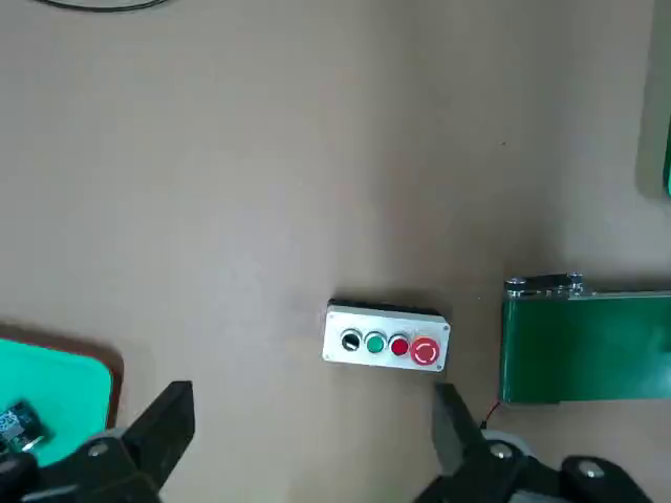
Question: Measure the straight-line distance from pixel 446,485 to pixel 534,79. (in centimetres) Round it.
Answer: 63

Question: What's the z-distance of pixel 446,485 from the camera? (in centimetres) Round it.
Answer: 8

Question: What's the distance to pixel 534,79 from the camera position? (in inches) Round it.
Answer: 22

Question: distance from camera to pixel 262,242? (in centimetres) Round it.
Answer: 60

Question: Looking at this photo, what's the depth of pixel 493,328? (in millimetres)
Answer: 626

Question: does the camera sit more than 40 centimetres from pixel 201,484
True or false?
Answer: True

